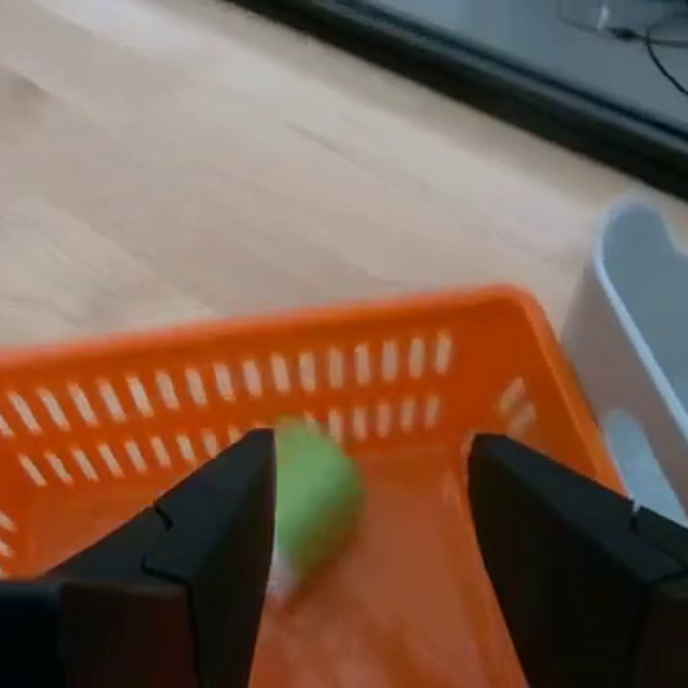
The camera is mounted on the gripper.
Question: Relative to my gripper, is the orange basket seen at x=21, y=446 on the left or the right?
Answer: left

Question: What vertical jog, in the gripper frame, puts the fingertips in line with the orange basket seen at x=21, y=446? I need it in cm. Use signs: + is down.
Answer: 2.4

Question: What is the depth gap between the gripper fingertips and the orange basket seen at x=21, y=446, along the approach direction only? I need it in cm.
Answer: 4.5

